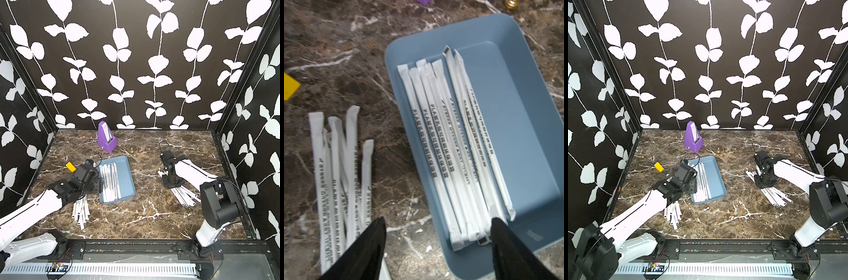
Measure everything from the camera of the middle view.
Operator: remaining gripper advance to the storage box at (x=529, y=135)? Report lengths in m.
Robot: It's 0.142 meters.
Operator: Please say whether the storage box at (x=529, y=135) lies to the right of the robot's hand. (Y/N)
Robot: Y
